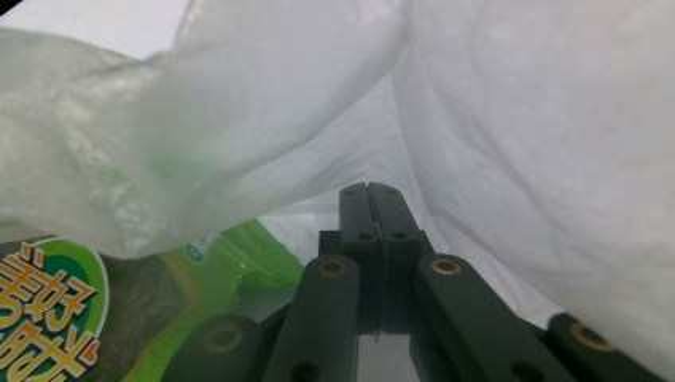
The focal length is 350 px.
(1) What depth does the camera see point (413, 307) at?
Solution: 0.075 meters.
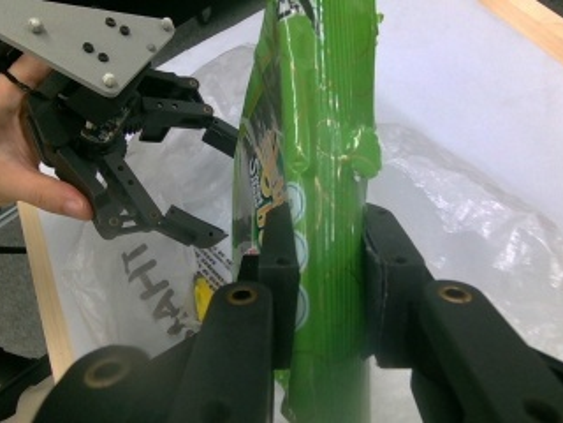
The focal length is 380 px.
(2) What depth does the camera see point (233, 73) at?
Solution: 0.418 meters.
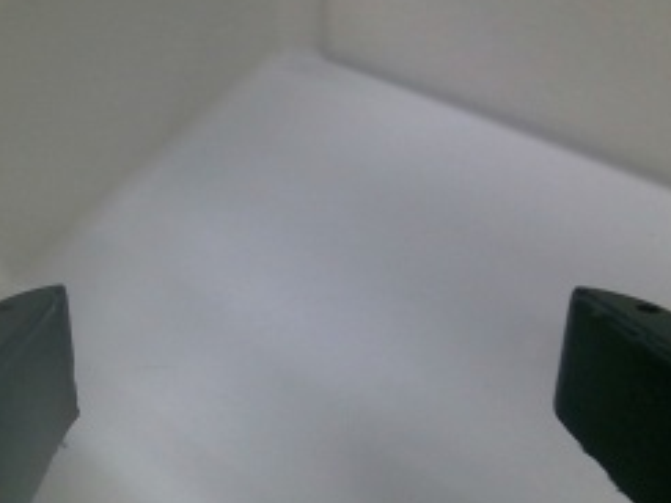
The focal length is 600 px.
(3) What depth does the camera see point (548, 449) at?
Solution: 0.155 meters.
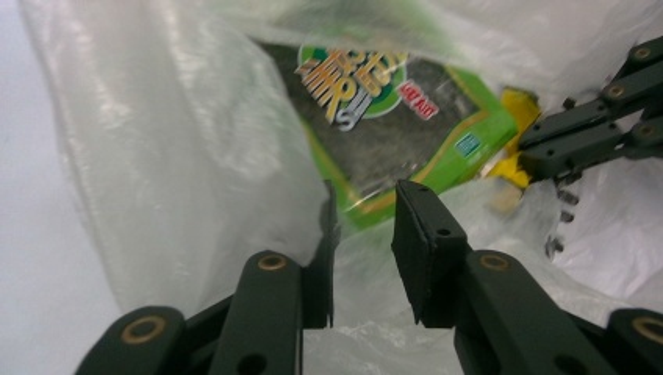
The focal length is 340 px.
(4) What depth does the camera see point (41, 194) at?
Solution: 0.119 meters.
